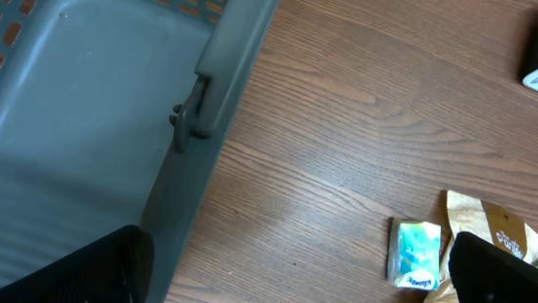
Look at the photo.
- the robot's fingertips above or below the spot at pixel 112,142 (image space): Below
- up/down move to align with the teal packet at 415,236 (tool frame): 7.4 inches down
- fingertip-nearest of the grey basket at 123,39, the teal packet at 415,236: The teal packet
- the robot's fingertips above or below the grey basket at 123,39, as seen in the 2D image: Below
